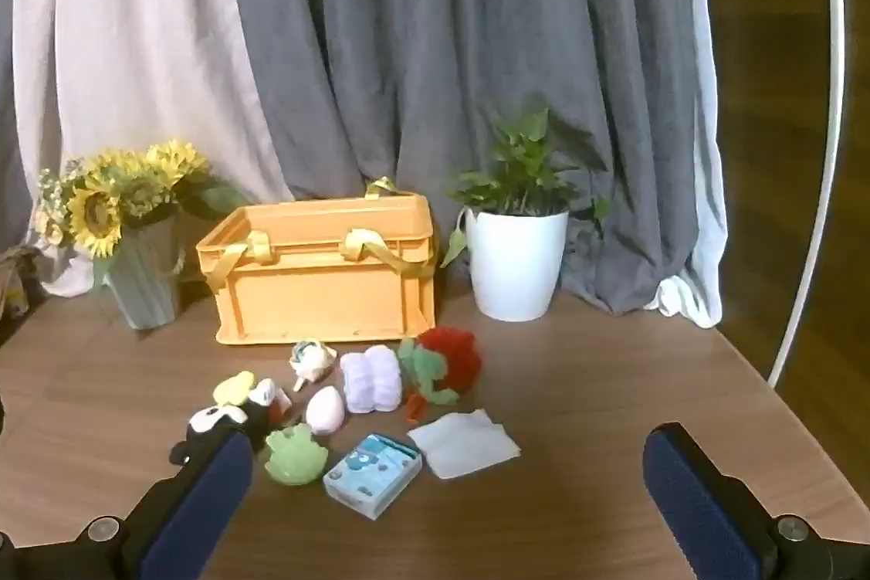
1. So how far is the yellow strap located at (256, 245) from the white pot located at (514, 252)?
31.1 centimeters.
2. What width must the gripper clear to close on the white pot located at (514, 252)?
11.8 centimeters.
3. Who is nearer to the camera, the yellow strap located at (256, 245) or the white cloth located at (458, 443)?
The white cloth.
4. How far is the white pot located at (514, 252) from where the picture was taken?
58.8 centimeters.
